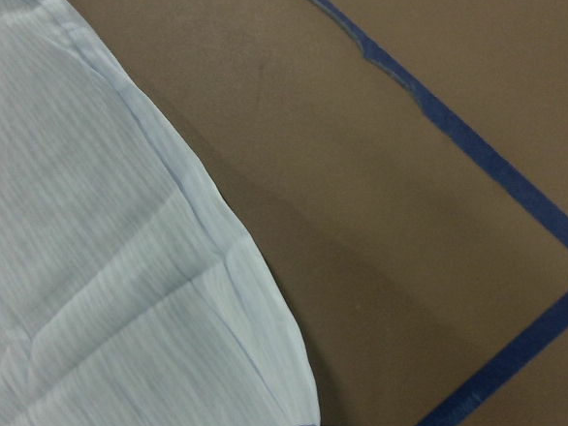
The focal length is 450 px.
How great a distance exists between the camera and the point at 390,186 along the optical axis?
20.6 centimetres

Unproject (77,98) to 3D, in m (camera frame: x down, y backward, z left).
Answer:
(-0.063, -0.244, 0.113)

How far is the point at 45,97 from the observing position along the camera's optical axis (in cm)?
24.8

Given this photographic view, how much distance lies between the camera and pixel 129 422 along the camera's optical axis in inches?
8.21

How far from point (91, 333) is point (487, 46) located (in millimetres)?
233

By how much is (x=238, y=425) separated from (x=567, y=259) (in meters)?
0.158

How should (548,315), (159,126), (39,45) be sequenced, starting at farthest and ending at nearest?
1. (39,45)
2. (159,126)
3. (548,315)

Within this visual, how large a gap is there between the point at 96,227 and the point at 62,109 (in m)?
0.070

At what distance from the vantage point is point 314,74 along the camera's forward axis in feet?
0.730

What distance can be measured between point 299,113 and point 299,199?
43 millimetres

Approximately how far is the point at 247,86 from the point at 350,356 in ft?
0.459

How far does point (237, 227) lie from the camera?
0.215 meters

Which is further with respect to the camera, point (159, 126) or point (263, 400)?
point (159, 126)

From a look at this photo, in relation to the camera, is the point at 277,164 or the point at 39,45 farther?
the point at 39,45

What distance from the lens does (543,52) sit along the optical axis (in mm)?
203

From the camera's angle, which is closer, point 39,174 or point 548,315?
point 548,315

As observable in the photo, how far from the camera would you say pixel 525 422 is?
0.179 m

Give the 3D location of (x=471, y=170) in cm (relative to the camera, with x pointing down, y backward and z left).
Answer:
(-1.9, -20.0, -8.3)

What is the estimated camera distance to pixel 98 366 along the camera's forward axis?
8.49 inches

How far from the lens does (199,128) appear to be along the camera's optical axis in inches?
9.03

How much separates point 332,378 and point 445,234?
80 millimetres

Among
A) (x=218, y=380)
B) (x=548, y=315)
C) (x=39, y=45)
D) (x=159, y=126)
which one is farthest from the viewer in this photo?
(x=39, y=45)

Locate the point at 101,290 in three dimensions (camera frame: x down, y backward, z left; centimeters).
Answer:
(3.9, -22.2, 9.1)
